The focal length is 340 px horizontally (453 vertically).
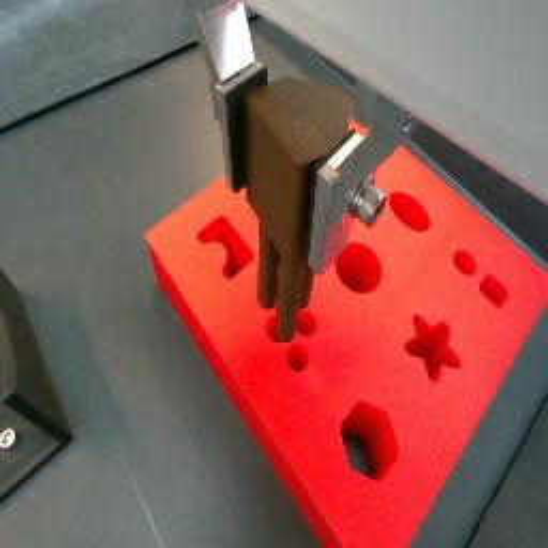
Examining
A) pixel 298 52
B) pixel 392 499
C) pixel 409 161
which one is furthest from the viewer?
pixel 298 52

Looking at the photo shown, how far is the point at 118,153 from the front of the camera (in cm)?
36.3

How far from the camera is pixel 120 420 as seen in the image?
245mm

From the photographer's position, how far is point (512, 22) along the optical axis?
2.15 inches

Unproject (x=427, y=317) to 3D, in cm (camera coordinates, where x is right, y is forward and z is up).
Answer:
(11.4, 23.9, -2.4)

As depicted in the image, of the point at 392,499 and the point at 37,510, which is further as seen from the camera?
the point at 37,510

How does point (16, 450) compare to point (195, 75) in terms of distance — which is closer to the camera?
point (16, 450)

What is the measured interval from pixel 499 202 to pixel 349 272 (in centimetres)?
19.4

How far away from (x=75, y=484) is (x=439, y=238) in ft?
0.999

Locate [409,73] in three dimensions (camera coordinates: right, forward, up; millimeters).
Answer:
(30, 71, 32)

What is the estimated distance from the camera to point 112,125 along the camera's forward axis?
38.2 centimetres

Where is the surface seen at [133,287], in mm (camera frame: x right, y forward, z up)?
(-118, 294, -9)

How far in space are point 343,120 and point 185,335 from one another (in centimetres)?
19.6

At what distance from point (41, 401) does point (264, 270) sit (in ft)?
0.514

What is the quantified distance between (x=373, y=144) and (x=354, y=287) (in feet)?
0.630

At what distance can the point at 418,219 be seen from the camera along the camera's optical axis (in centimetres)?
29.2

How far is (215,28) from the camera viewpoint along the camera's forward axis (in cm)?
12.5

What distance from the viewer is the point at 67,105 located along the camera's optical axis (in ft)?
1.289

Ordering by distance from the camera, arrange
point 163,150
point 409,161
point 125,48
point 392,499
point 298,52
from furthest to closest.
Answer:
point 298,52, point 125,48, point 163,150, point 409,161, point 392,499

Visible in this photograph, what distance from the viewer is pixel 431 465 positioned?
19.6 cm

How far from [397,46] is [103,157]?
359 mm

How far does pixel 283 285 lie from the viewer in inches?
6.44

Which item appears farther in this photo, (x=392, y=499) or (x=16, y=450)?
(x=16, y=450)
